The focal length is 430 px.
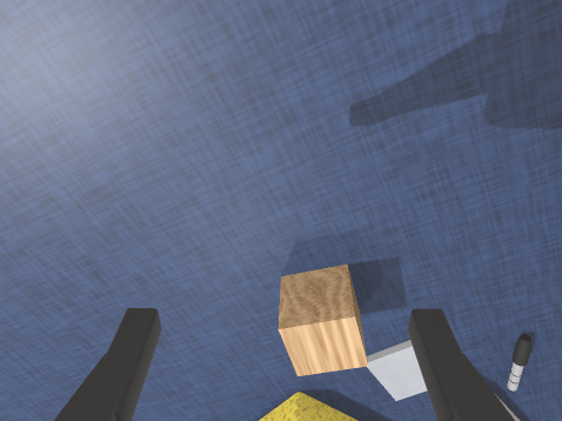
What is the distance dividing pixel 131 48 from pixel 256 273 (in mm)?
138

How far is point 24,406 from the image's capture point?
343mm

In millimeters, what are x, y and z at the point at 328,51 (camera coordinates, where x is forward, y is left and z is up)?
(185, -21, 69)

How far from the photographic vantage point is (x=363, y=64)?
188 millimetres

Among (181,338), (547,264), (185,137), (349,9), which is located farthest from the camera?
(181,338)

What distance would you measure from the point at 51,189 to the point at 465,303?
0.814 ft

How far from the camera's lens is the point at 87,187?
228 millimetres

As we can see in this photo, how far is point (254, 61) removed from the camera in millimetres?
189

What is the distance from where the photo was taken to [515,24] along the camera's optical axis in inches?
6.94

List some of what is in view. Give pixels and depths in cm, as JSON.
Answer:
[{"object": "plug", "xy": [520, 360], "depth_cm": 27.9}, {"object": "cube", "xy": [321, 321], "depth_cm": 22.1}, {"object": "tile", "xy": [397, 371], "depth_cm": 29.5}]

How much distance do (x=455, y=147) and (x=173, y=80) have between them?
137 mm

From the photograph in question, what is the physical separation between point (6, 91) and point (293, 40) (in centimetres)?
13.5

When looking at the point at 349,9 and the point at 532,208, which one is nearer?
the point at 349,9

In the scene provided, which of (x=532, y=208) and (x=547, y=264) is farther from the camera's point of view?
(x=547, y=264)

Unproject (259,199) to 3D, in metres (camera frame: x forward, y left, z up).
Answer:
(0.228, 0.012, 0.006)

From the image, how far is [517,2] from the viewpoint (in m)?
0.172

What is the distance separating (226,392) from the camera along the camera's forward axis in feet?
1.062

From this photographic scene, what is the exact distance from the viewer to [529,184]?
21.8cm
